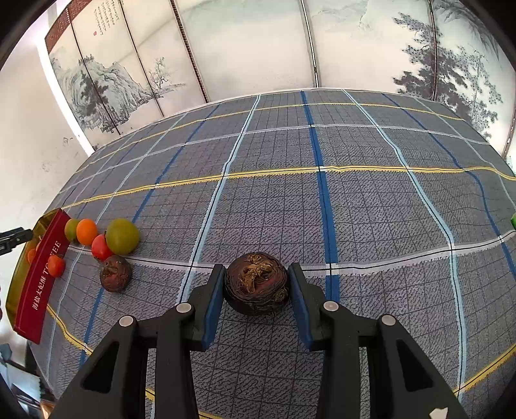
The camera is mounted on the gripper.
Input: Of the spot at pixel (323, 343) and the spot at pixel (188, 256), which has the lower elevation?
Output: the spot at pixel (188, 256)
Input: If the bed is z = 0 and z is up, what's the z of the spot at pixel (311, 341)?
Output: 0.045 metres
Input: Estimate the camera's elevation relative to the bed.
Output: 0.122 metres
